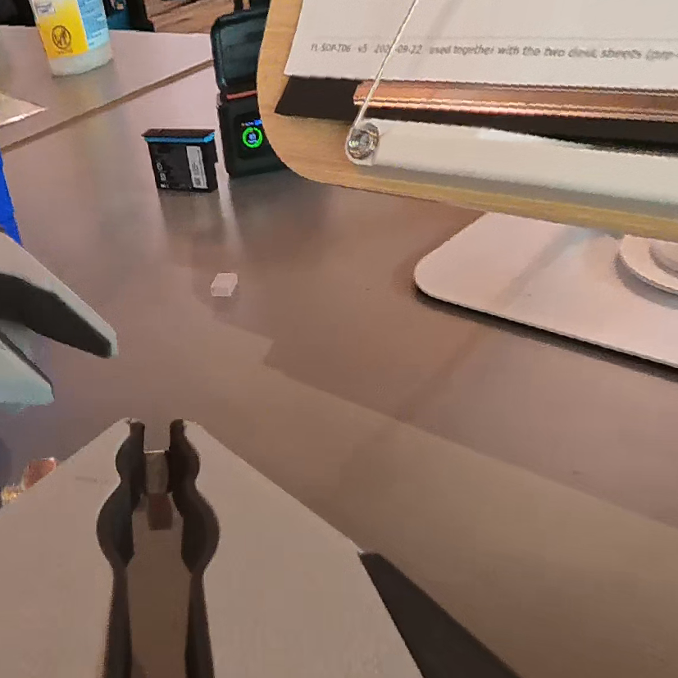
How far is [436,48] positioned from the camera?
10.75 inches

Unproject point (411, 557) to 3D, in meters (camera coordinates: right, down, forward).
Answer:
(0.023, 0.072, 0.221)

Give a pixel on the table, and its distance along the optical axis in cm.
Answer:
(480, 468), 25.6 cm

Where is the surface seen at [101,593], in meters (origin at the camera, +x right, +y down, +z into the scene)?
(-0.030, 0.033, 0.077)

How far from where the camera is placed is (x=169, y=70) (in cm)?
79.3

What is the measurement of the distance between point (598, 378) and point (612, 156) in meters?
0.101

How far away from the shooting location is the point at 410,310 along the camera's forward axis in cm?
34.9

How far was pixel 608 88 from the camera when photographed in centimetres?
24.4

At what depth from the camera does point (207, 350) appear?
1.090 feet

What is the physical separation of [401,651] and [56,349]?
31.0 centimetres

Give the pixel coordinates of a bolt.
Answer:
(157, 489)

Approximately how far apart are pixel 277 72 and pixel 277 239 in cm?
12.6

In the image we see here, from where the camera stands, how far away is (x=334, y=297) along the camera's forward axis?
366 mm

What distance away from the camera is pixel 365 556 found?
95mm

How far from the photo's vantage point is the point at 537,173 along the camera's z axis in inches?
9.21
